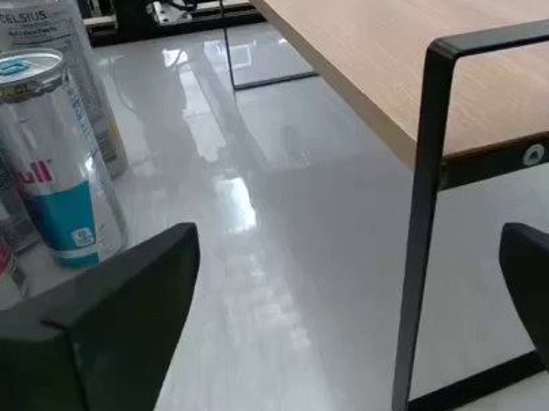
(1) Report the blue-labelled can located at (20, 81)'s offset above or below the gripper's aim line in the gripper's own frame.
Solution: up by 2.1cm
(2) Find the distance between the blue-labelled can located at (20, 81) and the camera.
Solution: roughly 22.3cm
(3) If the gripper were to line up with the blue-labelled can located at (20, 81), would it shift left or right?
Solution: left
